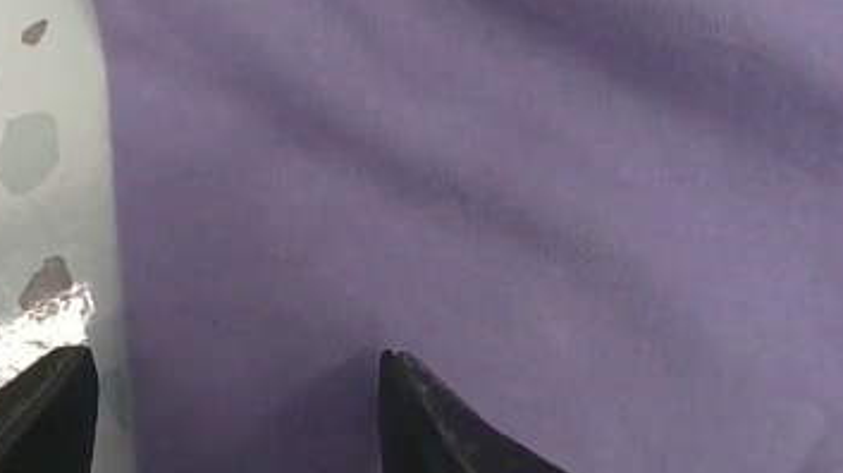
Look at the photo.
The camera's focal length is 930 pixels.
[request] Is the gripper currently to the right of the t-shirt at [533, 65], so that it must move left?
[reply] No.
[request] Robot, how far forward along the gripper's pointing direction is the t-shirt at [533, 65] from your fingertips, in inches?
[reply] 1.7
